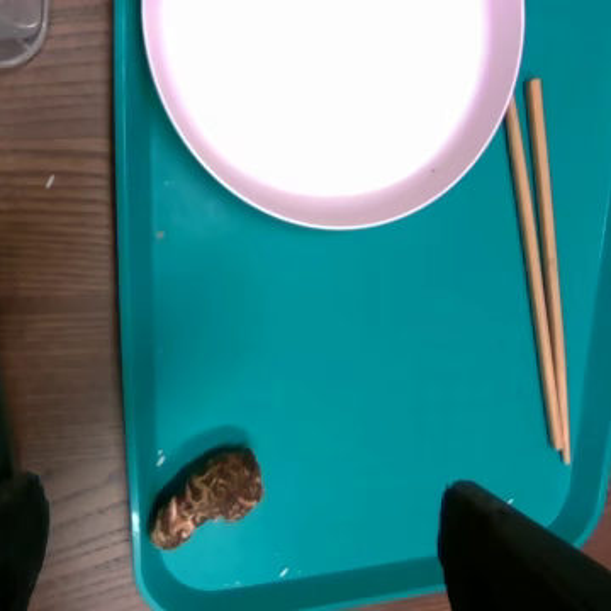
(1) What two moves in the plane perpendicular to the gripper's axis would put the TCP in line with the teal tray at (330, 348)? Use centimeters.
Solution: Go 4.7cm to the right and 8.4cm down.
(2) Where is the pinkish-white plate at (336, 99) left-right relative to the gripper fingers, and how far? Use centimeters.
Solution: Best guess: 4.6cm to the right.
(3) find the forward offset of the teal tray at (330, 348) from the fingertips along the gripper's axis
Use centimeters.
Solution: The teal tray at (330, 348) is 19.6cm ahead.
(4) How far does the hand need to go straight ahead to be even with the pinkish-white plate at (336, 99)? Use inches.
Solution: It's 8.9in.
